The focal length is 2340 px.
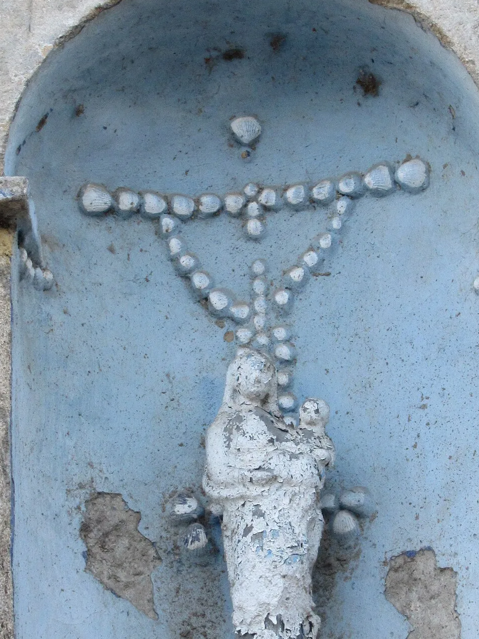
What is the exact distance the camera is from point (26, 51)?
4543mm

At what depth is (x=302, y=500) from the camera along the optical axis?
4483mm

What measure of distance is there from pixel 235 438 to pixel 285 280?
19.2 inches

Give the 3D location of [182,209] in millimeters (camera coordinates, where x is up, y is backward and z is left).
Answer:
(230, -4929, 120)

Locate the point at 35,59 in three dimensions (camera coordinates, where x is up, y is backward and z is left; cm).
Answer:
(50, -454, 39)

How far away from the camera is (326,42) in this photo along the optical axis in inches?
191

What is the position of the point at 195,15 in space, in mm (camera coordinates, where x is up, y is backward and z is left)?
(620, -4803, 90)

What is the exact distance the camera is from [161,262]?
4927 millimetres

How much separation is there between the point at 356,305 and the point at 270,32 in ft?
1.95

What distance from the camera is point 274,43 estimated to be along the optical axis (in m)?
4.90

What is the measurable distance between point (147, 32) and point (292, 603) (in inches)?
48.1

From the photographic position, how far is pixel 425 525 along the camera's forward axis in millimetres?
4653

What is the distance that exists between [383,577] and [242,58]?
114cm

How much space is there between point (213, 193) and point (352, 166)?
0.30m

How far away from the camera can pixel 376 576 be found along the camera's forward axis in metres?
4.66

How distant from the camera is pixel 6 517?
4257 mm

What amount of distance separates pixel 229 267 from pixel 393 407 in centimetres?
47

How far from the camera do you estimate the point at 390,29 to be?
4701 mm
